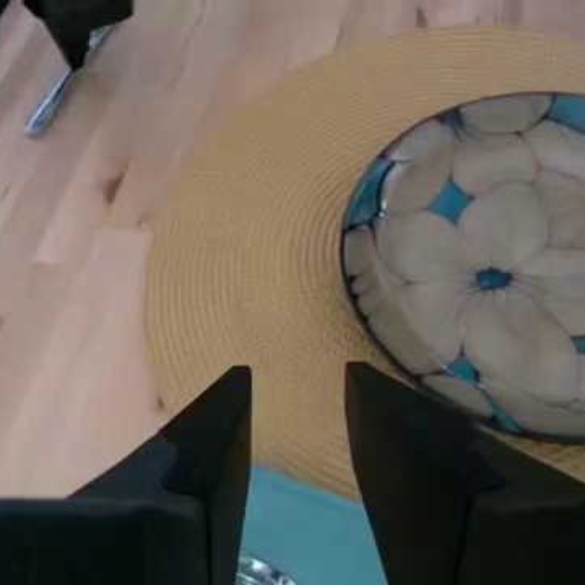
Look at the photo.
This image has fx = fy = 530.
Using the gripper's own axes, the move from the fingertips to the teal napkin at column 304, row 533 is 16 millimeters to the right, 139 millimeters down and 104 millimeters forward.
To grasp the round tan placemat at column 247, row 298, the jaws have to slide left.
To reach the plate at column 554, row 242, the hand has to go right.
Looking down the gripper's axis, the fingertips are behind the plate by 193 millimeters.
Only counting the approach direction, the round tan placemat is forward of the fingertip plane by 218 millimeters.
